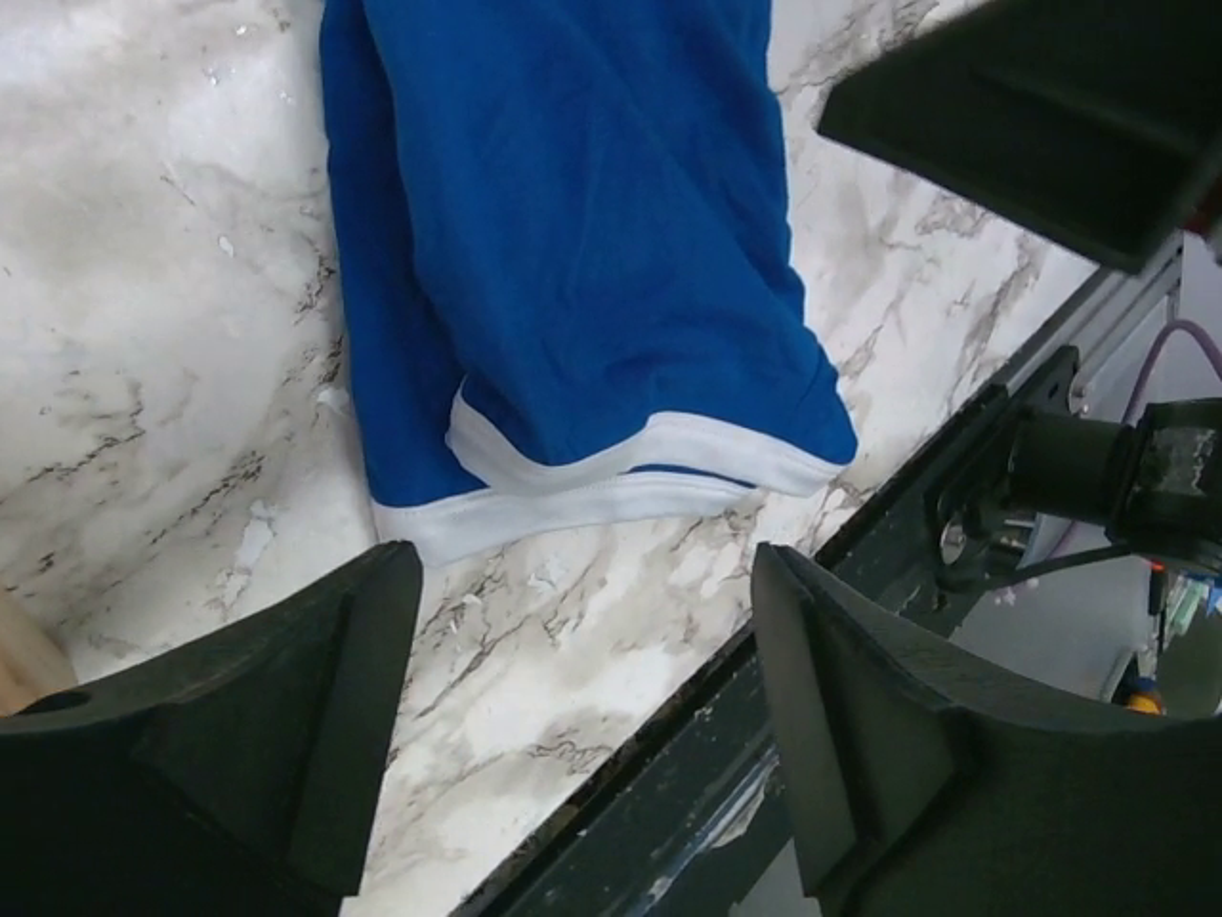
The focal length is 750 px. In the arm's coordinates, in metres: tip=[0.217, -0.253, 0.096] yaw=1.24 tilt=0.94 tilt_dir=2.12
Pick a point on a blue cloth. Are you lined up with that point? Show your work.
Blue cloth: pixel (558, 170)
Spot straight below the gripper: (409, 493)
Error right in the picture ≈ 0.040 m
Error up in the picture ≈ 0.086 m
Picture right, in the arm's axes = (cos(yaw), sin(yaw)) = (cos(1.24), sin(1.24)) = (0.325, 0.946)
Picture up, in the arm's axes = (-sin(yaw), cos(yaw)) = (-0.946, 0.325)
Move = error right × picture right + error up × picture up = 0.040 × (0.325, 0.946) + 0.086 × (-0.946, 0.325) = (-0.068, 0.066) m
Goal = tip + move = (0.217, -0.253) + (-0.068, 0.066) = (0.149, -0.187) m
Length of the move = √((-0.068)² + 0.066²) = 0.095 m
Lined up (within 0.02 m)? 0.095 ≥ 0.02, so no
